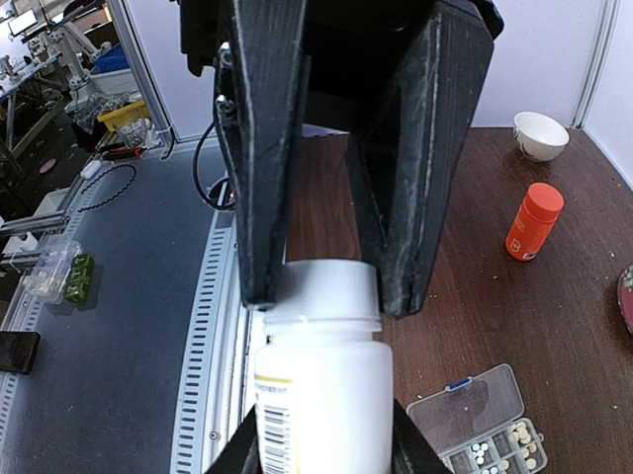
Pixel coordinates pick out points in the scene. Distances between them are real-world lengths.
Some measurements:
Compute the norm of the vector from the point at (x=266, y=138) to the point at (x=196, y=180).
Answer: The straight-line distance between the point at (x=266, y=138) and the point at (x=196, y=180) is 597 mm.
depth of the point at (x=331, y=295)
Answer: Along the camera's viewing axis, the point at (x=331, y=295) is 65 mm out.
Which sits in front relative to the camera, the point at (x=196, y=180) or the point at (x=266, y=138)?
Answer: Measured from the camera, the closer of the point at (x=196, y=180) and the point at (x=266, y=138) is the point at (x=266, y=138).
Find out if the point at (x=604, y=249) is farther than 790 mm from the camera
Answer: no
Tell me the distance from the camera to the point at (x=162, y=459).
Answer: Looking through the camera, the point at (x=162, y=459) is about 301 mm away.
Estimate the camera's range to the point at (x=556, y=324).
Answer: The depth at the point at (x=556, y=324) is 356 mm.
